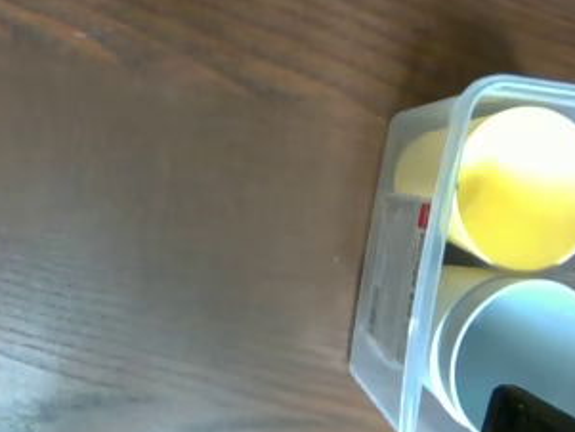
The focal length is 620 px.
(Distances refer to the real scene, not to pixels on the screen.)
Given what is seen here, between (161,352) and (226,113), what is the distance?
0.469 feet

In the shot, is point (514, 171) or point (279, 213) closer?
point (514, 171)

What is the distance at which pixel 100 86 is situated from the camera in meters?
0.330

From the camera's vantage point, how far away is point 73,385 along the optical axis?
0.344 m

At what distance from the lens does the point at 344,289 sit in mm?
383

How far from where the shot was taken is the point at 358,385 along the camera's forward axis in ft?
1.288

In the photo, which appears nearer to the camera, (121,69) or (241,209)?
(121,69)

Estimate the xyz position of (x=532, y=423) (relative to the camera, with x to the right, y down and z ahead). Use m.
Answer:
(0.031, 0.027, 0.085)

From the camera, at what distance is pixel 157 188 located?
345 millimetres

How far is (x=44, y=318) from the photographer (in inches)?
13.21

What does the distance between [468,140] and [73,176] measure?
0.205 meters

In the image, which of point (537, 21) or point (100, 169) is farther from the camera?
point (537, 21)

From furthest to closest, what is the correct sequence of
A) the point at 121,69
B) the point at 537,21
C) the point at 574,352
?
the point at 537,21, the point at 121,69, the point at 574,352

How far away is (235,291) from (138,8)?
170mm

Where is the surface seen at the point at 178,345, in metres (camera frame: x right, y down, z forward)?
(-0.064, 0.075, 0.359)

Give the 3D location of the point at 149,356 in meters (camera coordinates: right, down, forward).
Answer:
(-0.080, 0.081, 0.355)

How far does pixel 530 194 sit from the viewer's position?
0.333 meters

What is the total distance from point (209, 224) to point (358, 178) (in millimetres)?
93

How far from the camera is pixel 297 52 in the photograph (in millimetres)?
359

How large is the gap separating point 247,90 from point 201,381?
0.171m

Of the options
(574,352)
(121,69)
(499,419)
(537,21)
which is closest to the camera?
(499,419)

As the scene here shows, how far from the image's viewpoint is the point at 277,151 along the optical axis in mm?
362

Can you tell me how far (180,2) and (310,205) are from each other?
0.137 meters
